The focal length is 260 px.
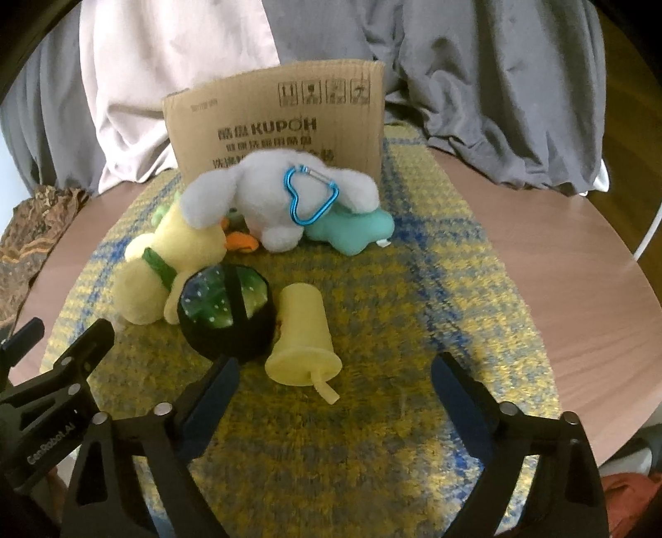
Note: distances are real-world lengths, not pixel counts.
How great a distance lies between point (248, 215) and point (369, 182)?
10.0 cm

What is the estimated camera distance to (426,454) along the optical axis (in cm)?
11.5

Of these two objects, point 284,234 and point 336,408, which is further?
point 284,234

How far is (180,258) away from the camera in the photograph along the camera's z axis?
0.170 m

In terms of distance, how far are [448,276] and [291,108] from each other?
20.6 cm

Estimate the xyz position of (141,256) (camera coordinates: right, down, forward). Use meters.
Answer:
(-0.159, -0.023, 0.165)

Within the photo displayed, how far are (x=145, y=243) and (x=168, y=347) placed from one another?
101 mm

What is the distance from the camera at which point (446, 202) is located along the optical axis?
0.270 meters

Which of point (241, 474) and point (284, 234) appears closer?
point (241, 474)

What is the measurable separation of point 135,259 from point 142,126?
0.434m

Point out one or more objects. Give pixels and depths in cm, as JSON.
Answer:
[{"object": "yellow toy cup", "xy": [304, 335], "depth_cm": 13.1}, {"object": "teal plush", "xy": [356, 231], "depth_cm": 20.7}, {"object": "round wooden table", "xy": [538, 256], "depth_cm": 22.1}, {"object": "blue carabiner", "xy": [295, 206], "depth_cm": 16.9}]

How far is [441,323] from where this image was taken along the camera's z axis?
0.170 meters

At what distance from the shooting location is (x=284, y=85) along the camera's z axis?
0.574 feet

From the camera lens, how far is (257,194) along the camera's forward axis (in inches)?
6.42

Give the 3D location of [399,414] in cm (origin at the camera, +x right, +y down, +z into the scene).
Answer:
(3.8, 7.6, 13.2)

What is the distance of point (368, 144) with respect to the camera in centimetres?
22.0

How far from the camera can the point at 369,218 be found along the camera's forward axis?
0.684 ft
